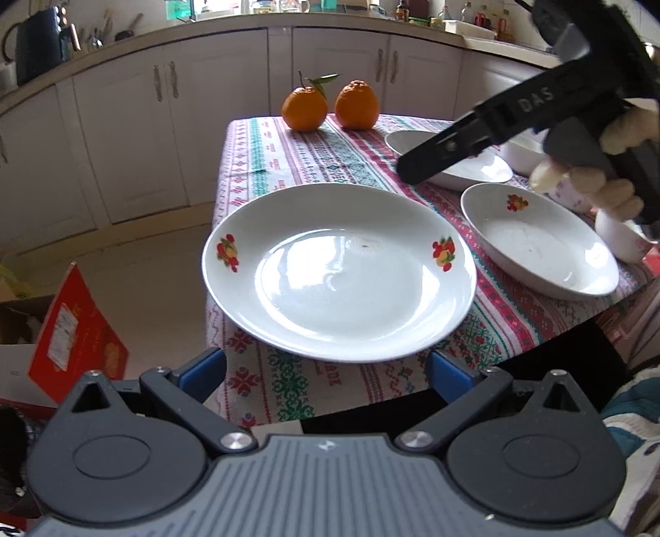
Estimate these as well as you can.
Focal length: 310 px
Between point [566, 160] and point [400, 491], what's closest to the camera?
point [400, 491]

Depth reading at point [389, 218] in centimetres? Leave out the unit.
25.7

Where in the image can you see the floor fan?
Not in this picture

